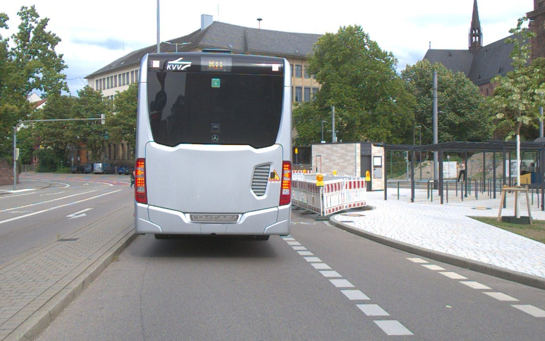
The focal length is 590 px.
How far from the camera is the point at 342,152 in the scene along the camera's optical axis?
36.1 meters

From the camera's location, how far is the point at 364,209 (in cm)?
2083

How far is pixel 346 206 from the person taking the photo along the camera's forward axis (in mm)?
19560

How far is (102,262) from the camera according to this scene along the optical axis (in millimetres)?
8279

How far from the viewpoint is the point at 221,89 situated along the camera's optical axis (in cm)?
913

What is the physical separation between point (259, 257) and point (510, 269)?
3840 mm

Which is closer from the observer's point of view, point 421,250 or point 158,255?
point 158,255

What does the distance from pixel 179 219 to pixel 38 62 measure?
148 feet

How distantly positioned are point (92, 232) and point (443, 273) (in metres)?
7.38

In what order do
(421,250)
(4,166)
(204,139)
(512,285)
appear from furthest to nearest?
(4,166), (421,250), (204,139), (512,285)

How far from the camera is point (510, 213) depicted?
21.1 m

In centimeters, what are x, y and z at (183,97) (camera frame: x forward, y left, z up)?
(906, 138, 107)

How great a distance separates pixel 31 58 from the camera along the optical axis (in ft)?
175

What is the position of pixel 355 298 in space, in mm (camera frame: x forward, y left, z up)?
(6939, -976, -1423)

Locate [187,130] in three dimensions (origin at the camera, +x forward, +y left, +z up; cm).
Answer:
(909, 132, 59)

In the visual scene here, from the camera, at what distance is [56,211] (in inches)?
842

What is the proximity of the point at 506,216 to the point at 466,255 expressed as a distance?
9.49 meters

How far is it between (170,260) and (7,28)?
51473mm

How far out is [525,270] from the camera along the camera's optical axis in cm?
842

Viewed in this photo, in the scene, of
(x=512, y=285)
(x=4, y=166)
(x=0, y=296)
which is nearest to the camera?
(x=0, y=296)

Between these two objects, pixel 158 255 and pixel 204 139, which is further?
pixel 158 255

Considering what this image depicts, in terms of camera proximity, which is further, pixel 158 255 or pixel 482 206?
pixel 482 206

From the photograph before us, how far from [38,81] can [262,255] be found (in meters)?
45.6
